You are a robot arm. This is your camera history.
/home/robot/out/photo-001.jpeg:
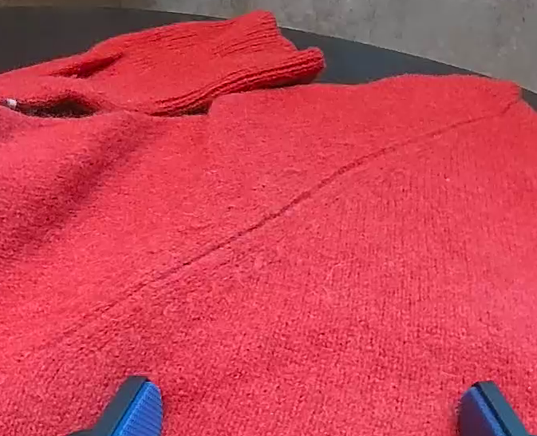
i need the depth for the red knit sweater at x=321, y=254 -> Approx. 0.139 meters
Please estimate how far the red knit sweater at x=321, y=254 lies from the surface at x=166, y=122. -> Approx. 0.088 meters
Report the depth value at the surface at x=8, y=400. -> Approx. 0.095 meters
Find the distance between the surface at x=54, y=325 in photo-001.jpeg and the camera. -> Approx. 0.113 meters
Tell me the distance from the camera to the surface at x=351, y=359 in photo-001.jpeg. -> Approx. 0.114 meters
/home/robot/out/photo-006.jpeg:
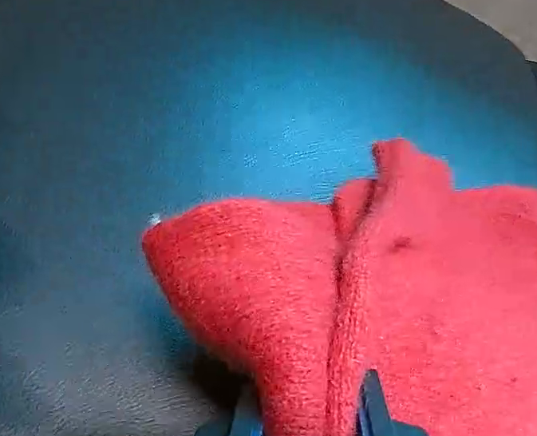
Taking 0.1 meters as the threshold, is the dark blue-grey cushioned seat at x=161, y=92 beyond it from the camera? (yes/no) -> Yes
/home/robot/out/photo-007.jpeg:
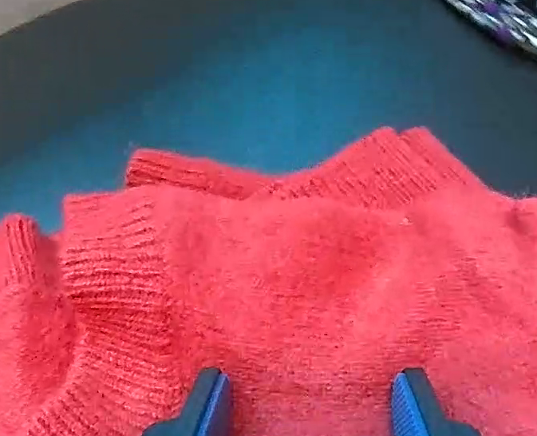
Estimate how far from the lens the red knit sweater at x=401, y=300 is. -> Approx. 0.153 meters
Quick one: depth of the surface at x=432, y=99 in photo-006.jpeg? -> Approx. 0.296 meters
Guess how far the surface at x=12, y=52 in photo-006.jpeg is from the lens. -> Approx. 0.215 meters
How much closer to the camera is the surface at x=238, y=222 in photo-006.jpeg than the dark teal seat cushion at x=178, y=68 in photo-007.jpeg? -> 0.142 meters
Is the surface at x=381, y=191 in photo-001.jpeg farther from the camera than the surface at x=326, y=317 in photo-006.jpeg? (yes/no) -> Yes
